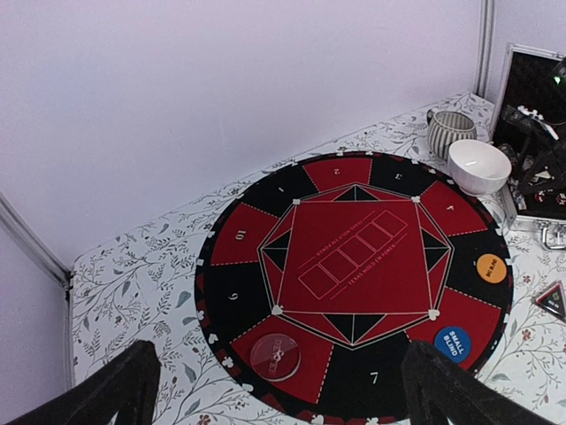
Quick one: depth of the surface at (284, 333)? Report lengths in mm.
I'd estimate 357 millimeters.
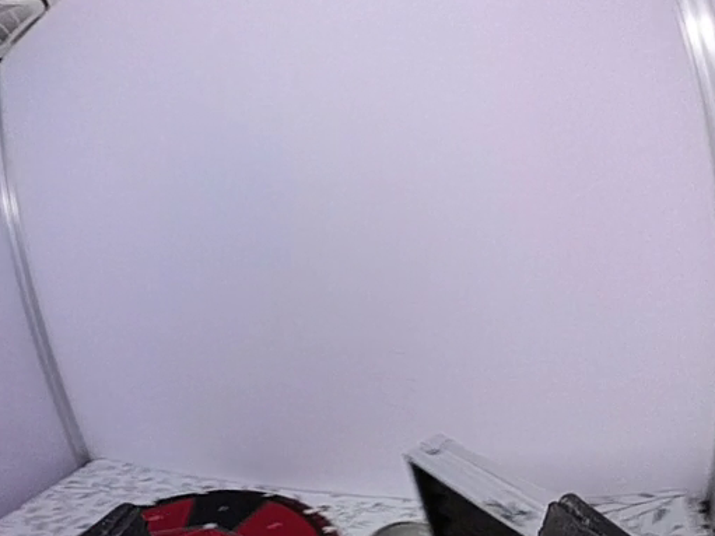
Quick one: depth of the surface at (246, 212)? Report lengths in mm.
I'd estimate 628 millimeters.
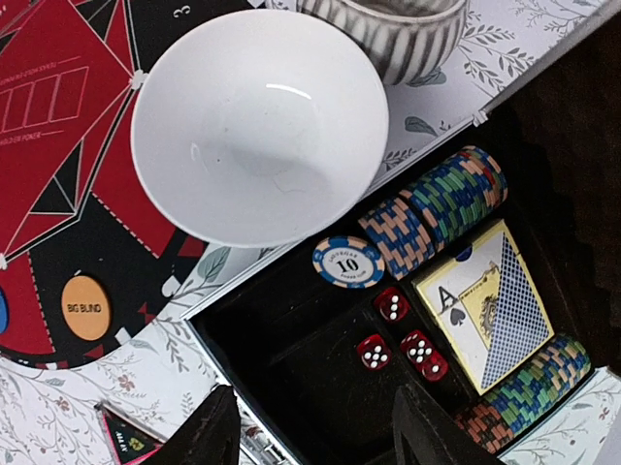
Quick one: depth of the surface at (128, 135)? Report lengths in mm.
I'd estimate 203 millimeters.
